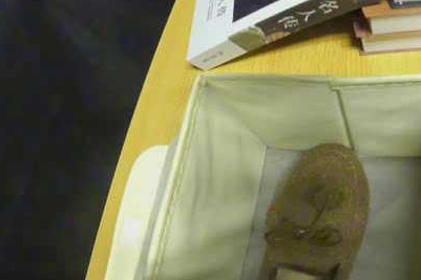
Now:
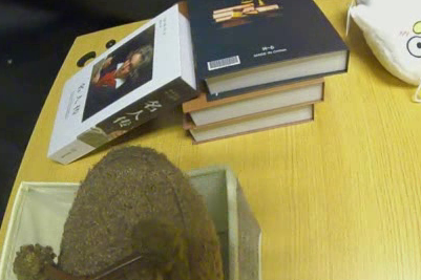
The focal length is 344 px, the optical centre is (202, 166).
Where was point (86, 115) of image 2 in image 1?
[238, 16]
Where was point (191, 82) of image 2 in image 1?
out of view
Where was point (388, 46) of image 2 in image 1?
out of view
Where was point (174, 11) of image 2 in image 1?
out of view
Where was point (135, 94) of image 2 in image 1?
out of view
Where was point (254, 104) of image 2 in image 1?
out of view
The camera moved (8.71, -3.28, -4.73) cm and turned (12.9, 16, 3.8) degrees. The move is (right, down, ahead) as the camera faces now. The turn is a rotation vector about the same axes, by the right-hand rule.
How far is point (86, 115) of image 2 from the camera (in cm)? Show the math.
In image 1: (238, 16)
Lens distortion: too large to triangulate
Depth ~ 47.0 cm
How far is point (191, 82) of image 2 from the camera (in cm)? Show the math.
In image 1: out of view, so can't triangulate
Depth ~ 38.1 cm
